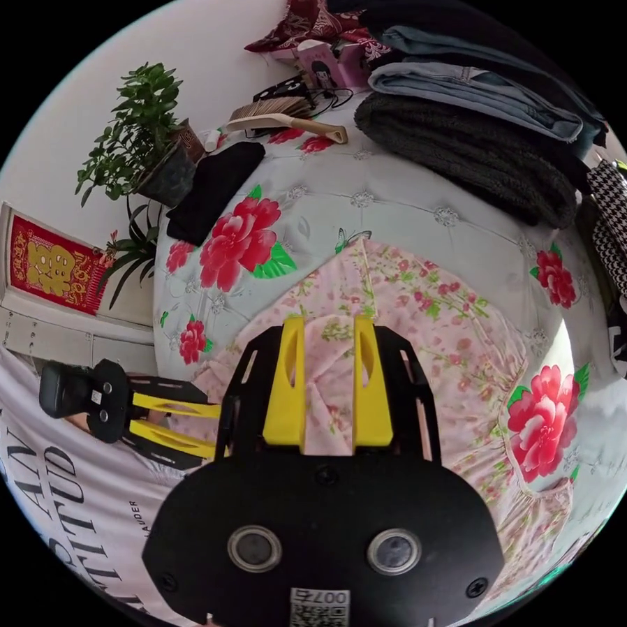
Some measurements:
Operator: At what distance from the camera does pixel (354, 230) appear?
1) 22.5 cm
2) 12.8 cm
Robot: 1
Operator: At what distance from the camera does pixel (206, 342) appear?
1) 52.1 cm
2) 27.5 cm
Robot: 2
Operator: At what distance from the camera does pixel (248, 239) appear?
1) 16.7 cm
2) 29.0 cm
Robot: 2
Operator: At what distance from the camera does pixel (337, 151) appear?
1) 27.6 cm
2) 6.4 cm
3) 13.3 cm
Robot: 1
